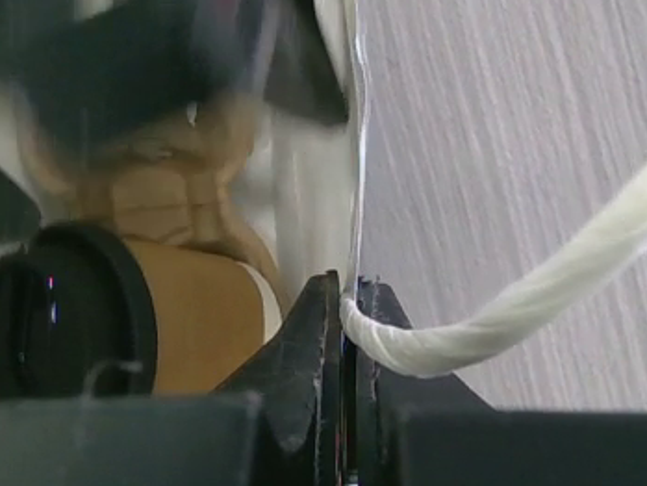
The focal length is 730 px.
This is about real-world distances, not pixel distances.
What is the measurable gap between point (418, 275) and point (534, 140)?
106 mm

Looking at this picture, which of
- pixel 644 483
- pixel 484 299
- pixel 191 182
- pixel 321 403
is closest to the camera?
pixel 644 483

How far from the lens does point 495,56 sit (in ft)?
1.355

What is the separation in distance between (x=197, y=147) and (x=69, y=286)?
103 millimetres

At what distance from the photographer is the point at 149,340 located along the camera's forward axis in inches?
10.27

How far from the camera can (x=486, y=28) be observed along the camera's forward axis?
41.4cm

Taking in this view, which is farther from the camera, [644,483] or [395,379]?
[395,379]

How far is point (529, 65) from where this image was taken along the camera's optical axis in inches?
16.36

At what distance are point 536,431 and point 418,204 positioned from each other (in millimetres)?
368

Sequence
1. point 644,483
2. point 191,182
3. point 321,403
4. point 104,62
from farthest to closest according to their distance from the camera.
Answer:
1. point 191,182
2. point 321,403
3. point 104,62
4. point 644,483

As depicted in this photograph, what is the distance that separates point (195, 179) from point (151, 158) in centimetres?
2.2

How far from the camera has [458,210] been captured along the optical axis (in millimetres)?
402

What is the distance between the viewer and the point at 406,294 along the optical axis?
0.394 meters

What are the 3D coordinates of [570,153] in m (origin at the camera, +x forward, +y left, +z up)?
(0.414, -0.144, 0.053)

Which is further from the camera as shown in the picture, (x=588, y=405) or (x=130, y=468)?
(x=588, y=405)

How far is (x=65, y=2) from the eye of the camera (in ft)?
0.189

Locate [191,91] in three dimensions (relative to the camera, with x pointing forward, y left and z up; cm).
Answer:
(6.2, 1.1, 1.3)

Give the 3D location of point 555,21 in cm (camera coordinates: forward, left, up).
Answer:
(42.0, -13.9, 13.3)

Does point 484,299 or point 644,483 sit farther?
point 484,299

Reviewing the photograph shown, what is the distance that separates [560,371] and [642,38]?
20.9 centimetres

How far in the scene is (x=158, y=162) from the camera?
13.37 inches

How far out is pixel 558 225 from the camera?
41.0 centimetres

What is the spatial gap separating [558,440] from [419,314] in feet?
1.192
